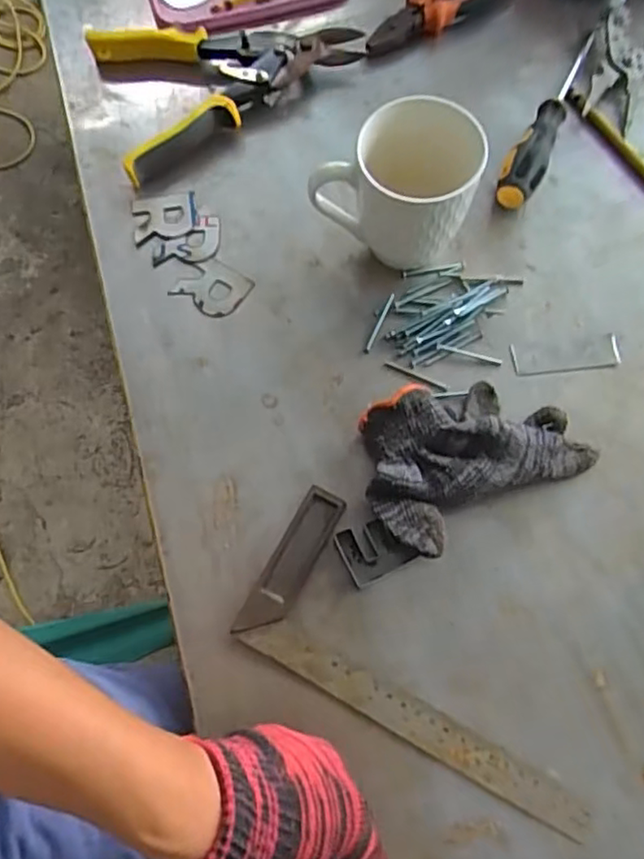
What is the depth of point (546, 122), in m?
0.518
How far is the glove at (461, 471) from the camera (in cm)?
44.2
